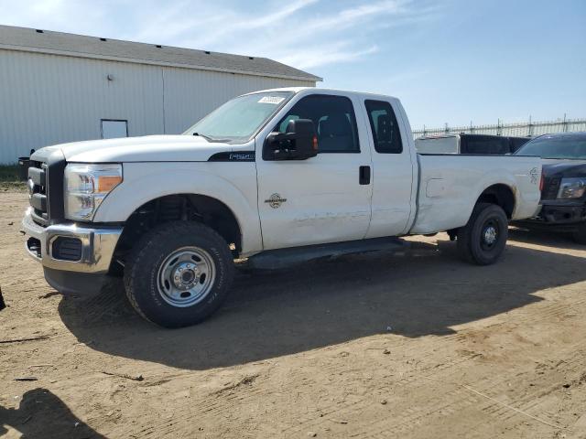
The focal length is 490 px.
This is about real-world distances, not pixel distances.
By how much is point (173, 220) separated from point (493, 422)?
2.95m

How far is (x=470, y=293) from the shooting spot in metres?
5.29

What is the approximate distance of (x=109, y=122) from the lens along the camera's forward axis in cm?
2005

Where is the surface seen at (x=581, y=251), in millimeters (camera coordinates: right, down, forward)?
(4554, 498, 7664)

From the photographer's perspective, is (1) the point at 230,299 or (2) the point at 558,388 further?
(1) the point at 230,299

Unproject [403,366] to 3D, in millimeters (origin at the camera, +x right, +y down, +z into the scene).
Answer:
(791, 1054, 3486)

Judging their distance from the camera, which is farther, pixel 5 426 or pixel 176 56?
pixel 176 56

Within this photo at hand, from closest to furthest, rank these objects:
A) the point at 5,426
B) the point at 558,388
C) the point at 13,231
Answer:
1. the point at 5,426
2. the point at 558,388
3. the point at 13,231

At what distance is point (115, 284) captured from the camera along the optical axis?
16.9 feet

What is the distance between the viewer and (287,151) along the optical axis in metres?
4.44

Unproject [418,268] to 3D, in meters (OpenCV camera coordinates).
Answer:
(1.65, 0.64, 6.39)

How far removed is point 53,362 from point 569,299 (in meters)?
4.92

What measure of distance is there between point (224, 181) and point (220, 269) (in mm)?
769

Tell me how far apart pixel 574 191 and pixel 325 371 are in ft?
20.9

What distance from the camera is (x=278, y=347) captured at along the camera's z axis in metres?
3.81

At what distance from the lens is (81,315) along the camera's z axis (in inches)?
175

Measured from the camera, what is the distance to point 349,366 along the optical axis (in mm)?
3471

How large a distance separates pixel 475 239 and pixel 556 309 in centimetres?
173

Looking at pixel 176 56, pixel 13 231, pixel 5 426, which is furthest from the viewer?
pixel 176 56

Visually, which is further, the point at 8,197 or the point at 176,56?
the point at 176,56

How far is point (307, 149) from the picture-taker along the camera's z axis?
442cm

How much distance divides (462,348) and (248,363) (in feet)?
5.48

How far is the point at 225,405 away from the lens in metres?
2.95
